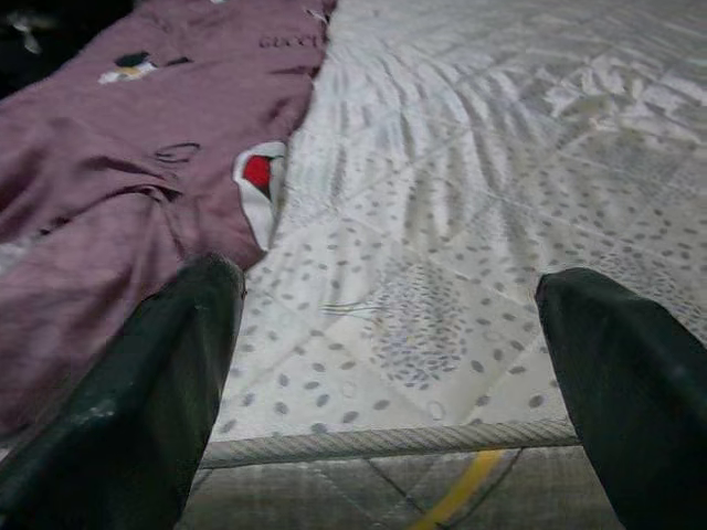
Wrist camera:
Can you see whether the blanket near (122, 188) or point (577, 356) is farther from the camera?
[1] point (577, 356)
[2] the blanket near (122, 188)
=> 2
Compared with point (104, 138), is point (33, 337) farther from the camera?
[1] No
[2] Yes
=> 1
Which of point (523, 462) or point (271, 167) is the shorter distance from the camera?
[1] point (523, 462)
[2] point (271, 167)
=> 1
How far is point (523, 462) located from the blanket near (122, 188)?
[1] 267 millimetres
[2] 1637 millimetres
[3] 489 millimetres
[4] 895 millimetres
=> 1
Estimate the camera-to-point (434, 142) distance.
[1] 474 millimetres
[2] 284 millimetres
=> 1
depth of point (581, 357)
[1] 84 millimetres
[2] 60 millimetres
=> 1
